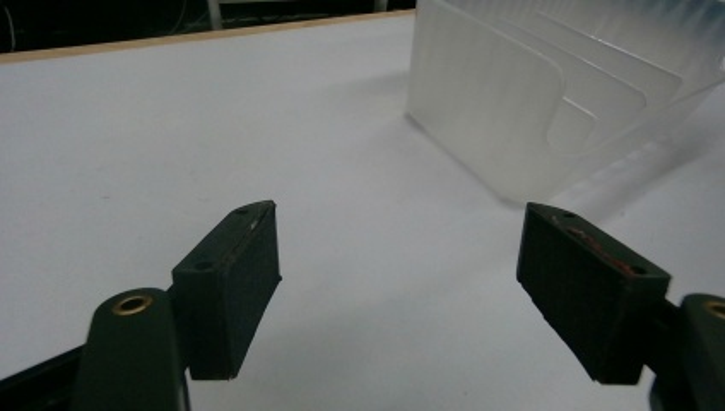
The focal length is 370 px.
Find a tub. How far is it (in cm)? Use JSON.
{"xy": [548, 103], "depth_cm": 18.4}
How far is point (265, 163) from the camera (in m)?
0.240
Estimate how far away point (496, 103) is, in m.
0.210
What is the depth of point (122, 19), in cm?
132.5
